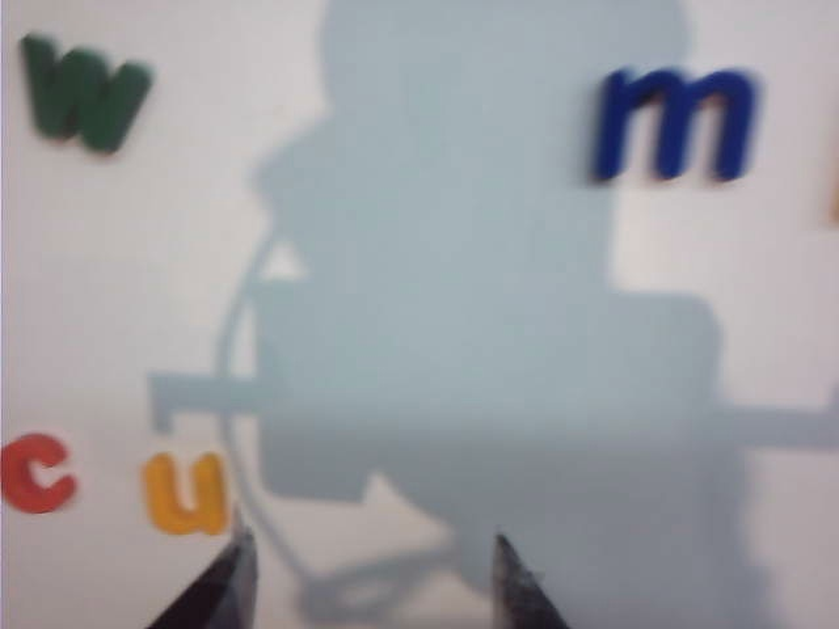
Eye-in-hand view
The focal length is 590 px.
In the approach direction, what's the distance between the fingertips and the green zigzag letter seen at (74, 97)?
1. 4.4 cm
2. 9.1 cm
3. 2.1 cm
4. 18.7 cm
2
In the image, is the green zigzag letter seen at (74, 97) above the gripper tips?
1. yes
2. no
1
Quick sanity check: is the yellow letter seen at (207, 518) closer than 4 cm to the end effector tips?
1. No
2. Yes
1
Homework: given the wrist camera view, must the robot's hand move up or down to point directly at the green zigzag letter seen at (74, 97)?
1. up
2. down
1
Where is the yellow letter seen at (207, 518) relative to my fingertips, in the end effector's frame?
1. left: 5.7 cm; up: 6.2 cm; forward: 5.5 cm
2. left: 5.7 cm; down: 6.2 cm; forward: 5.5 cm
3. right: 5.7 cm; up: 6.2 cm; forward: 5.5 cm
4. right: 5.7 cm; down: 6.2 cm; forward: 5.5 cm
2
